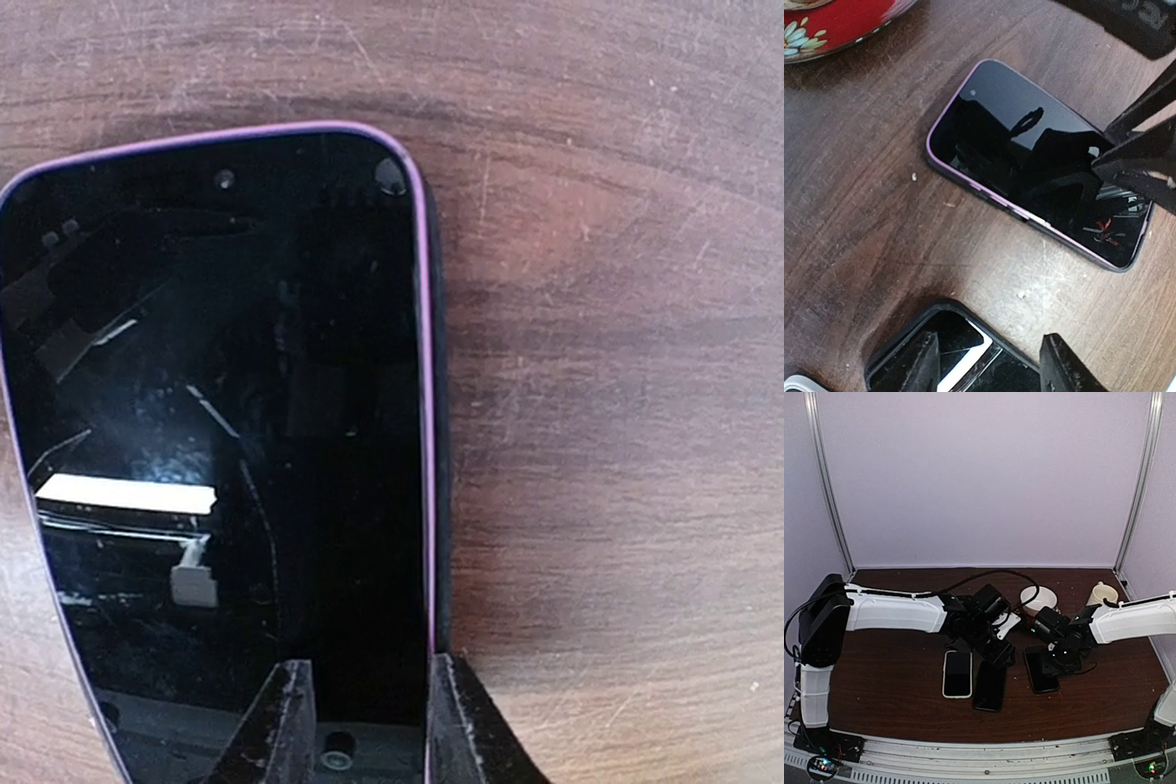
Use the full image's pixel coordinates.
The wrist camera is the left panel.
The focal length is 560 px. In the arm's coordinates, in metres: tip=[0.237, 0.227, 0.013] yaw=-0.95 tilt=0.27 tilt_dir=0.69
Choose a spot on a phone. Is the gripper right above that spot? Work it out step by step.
Phone: pixel (219, 442)
Spot straight below the gripper: (373, 685)
Gap right in the picture ≈ -0.023 m
Gap up in the picture ≈ 0.047 m
Picture right, in the arm's axes = (cos(yaw), sin(yaw)) = (cos(-0.95), sin(-0.95)) = (0.582, -0.813)
Picture up, in the arm's axes = (-sin(yaw), cos(yaw)) = (0.813, 0.582)
Move = gap right × picture right + gap up × picture up = -0.023 × (0.582, -0.813) + 0.047 × (0.813, 0.582) = (0.025, 0.046) m
Goal = tip + move = (0.237, 0.227) + (0.025, 0.046) = (0.262, 0.273) m
Length of the move = √(0.025² + 0.046²) = 0.052 m
Lined up (within 0.02 m)? 0.052 ≥ 0.02, so no
